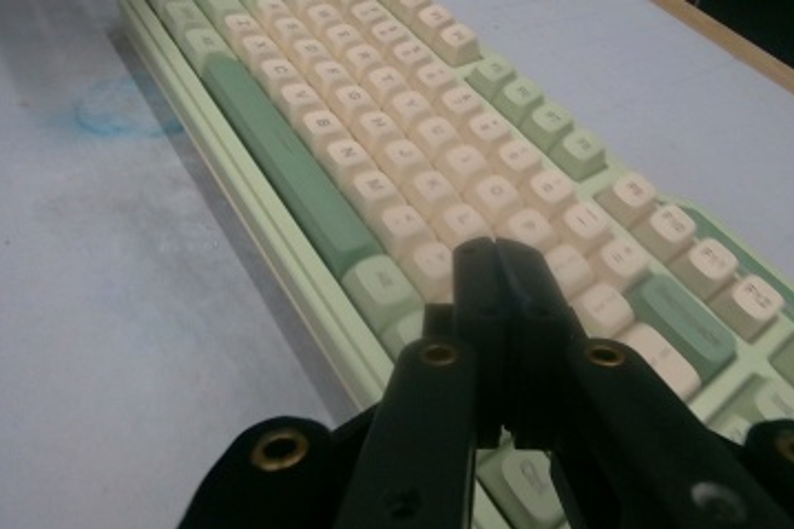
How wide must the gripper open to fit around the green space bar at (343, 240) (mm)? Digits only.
17
